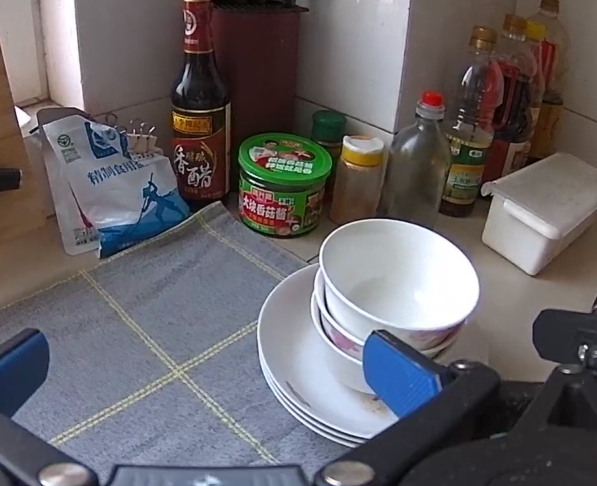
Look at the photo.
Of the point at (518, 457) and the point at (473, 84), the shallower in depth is the point at (518, 457).
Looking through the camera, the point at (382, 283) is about 35.2 centimetres away.
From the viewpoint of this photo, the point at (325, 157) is 52.4 centimetres away.
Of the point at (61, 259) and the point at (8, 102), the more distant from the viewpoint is the point at (61, 259).
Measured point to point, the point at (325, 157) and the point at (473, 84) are 20.1 centimetres apart.
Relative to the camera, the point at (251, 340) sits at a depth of 39.6 centimetres.
